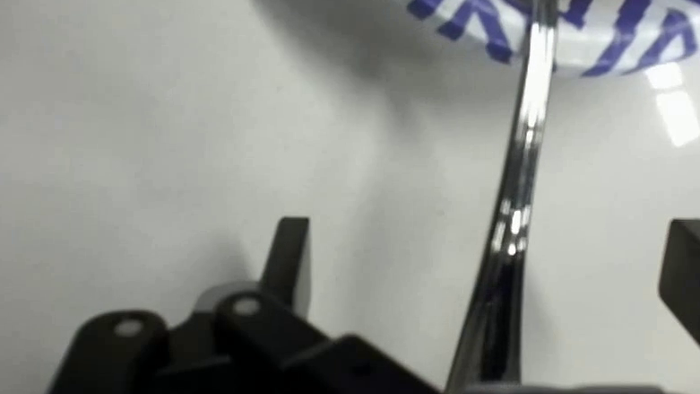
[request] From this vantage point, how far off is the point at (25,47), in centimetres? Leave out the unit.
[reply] 16.9
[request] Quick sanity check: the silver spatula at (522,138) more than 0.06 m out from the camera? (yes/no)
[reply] Yes.
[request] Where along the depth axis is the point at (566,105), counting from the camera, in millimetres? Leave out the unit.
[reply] 193
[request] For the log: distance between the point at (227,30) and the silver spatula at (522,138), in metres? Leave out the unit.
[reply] 0.084
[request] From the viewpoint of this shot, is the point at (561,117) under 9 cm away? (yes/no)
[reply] No.
